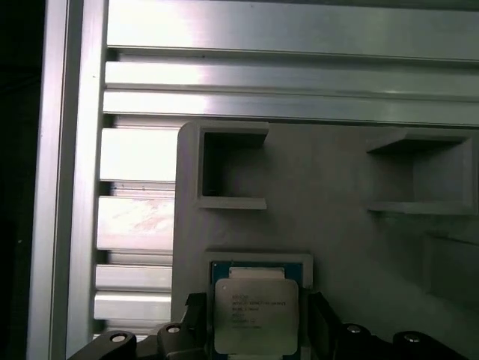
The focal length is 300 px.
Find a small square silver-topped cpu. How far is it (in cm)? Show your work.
Location: (257, 310)
Edge pixels: (214, 315), (299, 317)
Span in the image = sqrt((299 - 214)^2 + (317 - 315)^2) = 85 px
True span ≈ 4.3 cm
Distance from the camera = focal length * true span / span in the image = 300 * 4.3 / 85 = 15.2 cm
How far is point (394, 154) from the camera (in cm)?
16.6
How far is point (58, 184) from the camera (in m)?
0.172
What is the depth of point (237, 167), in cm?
16.9
